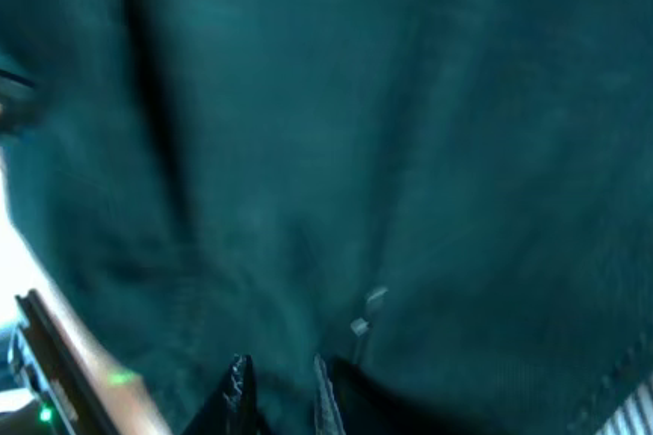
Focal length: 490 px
- Do you need to move left to be aligned with the dark fabric at [449, 117]?
A) Yes B) No
- B) No
- Up or down, in the image from the gripper's camera, to point the fingers at the dark fabric at [449, 117]?
A) up B) down
- A) up
